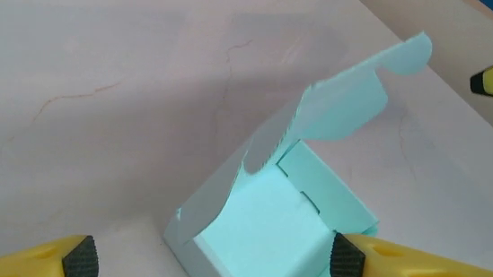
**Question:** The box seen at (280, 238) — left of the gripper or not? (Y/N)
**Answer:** N.

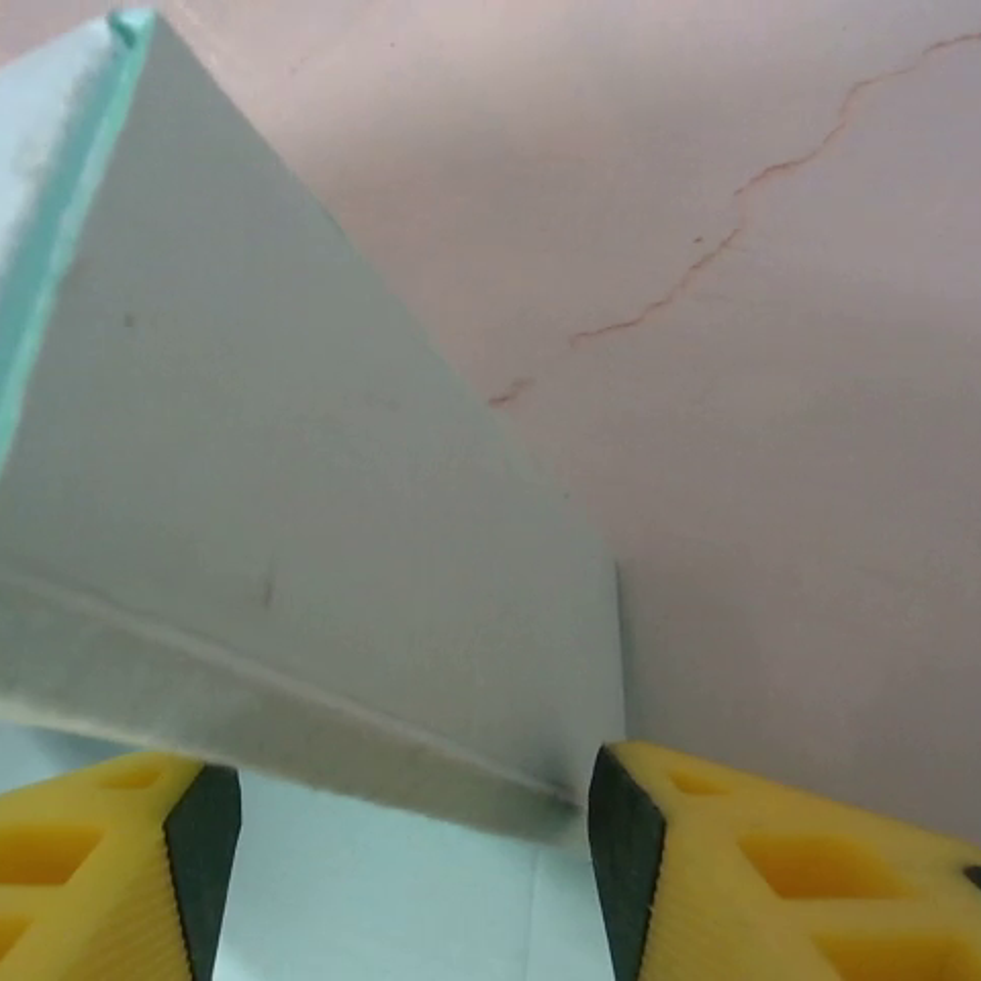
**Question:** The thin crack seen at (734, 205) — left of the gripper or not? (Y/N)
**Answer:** N.

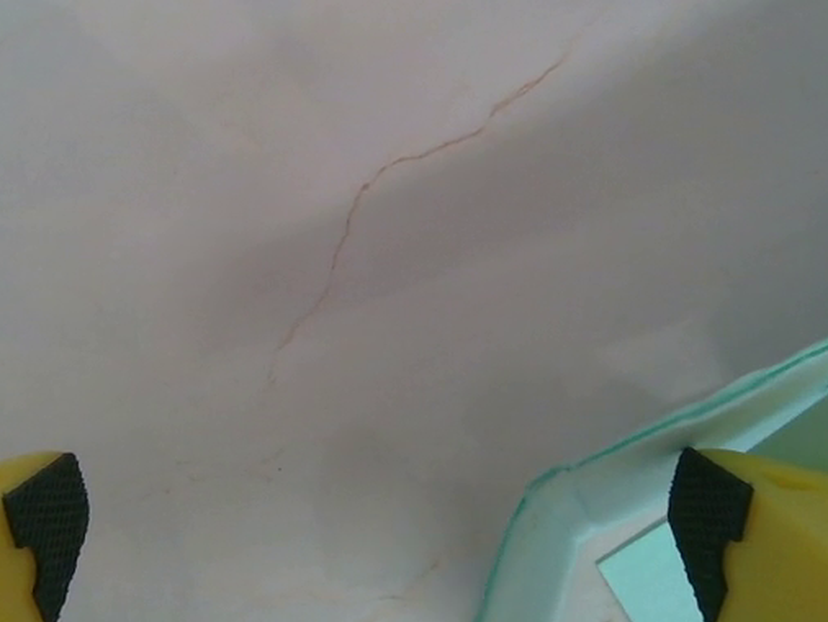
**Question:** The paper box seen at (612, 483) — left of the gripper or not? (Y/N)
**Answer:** N.

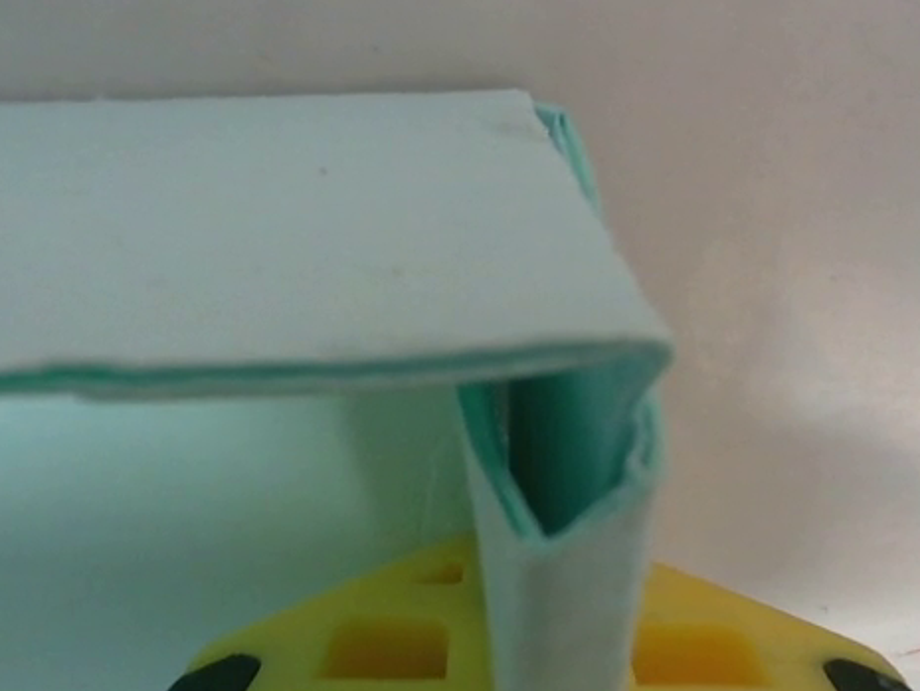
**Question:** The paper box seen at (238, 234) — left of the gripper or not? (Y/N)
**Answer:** Y.

